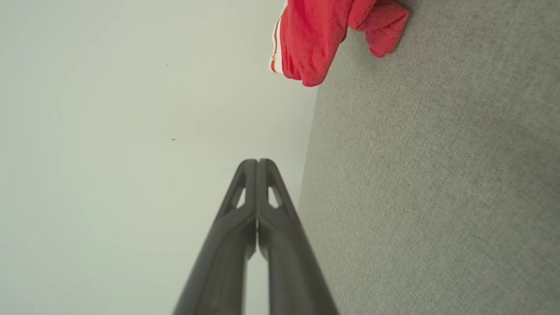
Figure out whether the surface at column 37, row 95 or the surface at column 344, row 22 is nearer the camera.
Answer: Going with the surface at column 344, row 22.
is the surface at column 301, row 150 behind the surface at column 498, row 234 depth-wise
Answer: yes
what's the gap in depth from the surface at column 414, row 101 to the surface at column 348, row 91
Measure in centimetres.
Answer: The gap is 9.3 cm.
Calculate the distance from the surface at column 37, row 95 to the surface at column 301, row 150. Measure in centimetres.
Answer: Just about 47.7 cm.
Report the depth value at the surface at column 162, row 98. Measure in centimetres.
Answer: I'd say 52.7 cm.
